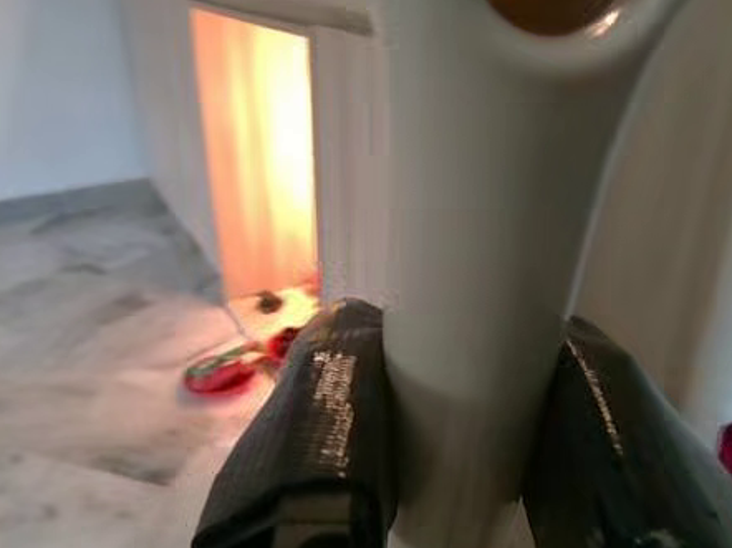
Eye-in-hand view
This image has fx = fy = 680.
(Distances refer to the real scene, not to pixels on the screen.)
the spot at <693, 176> ↔ the spot at <509, 427> distance	87.8 cm
the spot at <522, 207> ↔ the spot at <497, 149> distance	0.6 cm
the spot at <706, 72> ↔ the spot at <572, 224> distance	86.2 cm
the spot at <706, 72> depth	79.2 cm
measured depth of the spot at <693, 176>	84.2 cm
lens-to-spot at <500, 393> distance	7.2 cm
viewer distance to the spot at <509, 427>	7.6 cm
